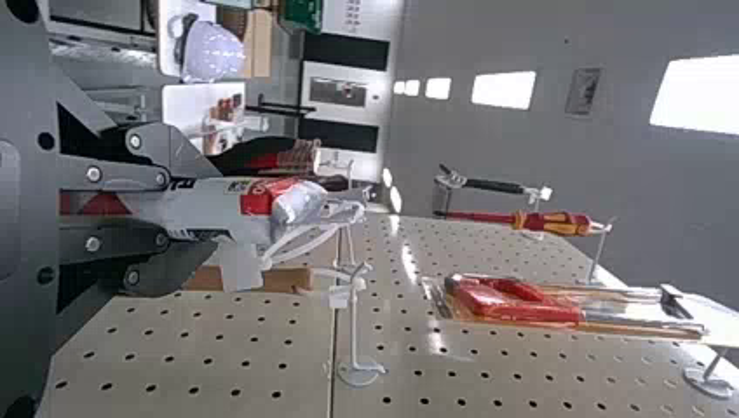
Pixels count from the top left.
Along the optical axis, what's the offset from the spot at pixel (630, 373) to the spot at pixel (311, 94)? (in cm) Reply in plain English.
Taking the spot at pixel (630, 373) as the reference, the spot at pixel (311, 94) is farther away by 809.7 cm.
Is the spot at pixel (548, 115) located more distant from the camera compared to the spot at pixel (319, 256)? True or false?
true
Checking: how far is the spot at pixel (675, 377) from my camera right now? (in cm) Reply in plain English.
The spot at pixel (675, 377) appears at a camera distance of 34.2 cm.
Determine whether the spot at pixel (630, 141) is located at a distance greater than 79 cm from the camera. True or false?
true
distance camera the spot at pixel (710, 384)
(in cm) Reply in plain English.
The spot at pixel (710, 384) lies at roughly 33.5 cm from the camera.
